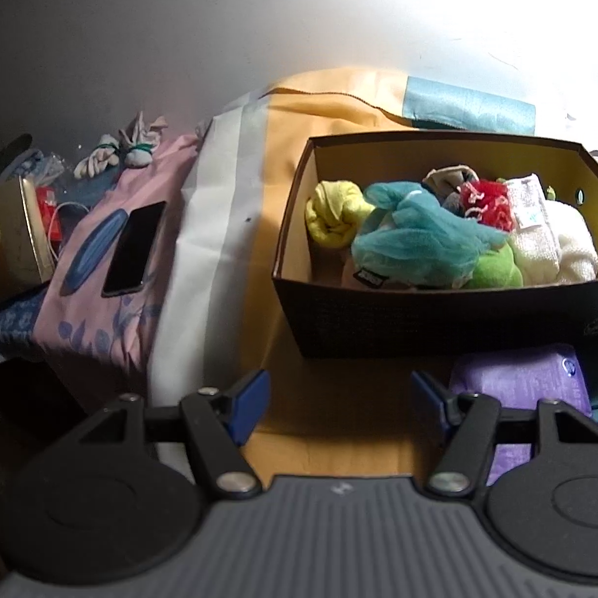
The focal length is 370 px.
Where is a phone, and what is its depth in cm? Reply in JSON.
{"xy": [133, 249], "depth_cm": 46.4}
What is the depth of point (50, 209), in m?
0.508
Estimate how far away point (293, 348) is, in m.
0.331
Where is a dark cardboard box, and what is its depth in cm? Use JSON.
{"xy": [456, 319], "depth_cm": 24.3}
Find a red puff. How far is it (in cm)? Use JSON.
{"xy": [485, 202], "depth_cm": 29.6}
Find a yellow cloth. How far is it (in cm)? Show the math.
Location: (333, 211)
Endpoints: (315, 242), (354, 183)
Apparent span = √((354 - 315)² + (242 - 183)²) = 71 px
Actual span ≈ 7.1 cm
Distance from the camera = focal length · actual span / apparent span = 370 · 7.1 / 71 = 37.0 cm
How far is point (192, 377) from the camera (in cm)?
34.0
